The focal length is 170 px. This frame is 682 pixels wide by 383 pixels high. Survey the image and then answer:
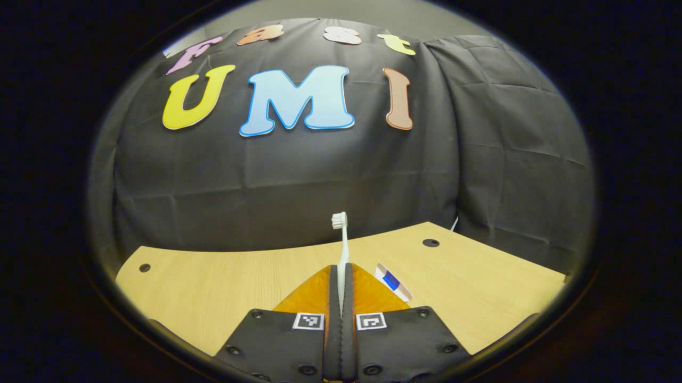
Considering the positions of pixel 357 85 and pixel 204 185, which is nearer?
pixel 204 185

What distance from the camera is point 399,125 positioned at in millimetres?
644

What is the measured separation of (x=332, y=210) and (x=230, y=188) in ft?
1.231

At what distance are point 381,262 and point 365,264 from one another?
43mm

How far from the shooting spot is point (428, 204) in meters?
0.770

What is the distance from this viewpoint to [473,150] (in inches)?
26.90

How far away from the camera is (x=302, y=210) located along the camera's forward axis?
0.580 metres

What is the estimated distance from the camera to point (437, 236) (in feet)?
1.770

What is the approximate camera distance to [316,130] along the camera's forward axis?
0.567 metres

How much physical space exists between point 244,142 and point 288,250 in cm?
43.5

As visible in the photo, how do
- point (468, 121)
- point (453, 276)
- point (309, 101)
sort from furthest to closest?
point (468, 121) > point (309, 101) > point (453, 276)

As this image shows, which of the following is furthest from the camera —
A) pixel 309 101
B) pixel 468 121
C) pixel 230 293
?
pixel 468 121

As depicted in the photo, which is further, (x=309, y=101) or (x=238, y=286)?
(x=309, y=101)

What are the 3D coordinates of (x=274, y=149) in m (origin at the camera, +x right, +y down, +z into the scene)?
(-0.225, -0.180, 0.532)

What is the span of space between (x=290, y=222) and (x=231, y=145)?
1.238ft

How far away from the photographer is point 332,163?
0.599 meters

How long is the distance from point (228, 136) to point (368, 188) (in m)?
0.574

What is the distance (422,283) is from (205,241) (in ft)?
2.260

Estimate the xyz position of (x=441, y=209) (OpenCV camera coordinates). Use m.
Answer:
(0.549, 0.086, 0.809)

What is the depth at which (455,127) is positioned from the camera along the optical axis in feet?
2.434

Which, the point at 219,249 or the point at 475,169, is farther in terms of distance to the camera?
the point at 475,169

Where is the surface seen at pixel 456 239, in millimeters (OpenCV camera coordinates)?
(423, 182, 500)

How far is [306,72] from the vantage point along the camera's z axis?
1.656 feet
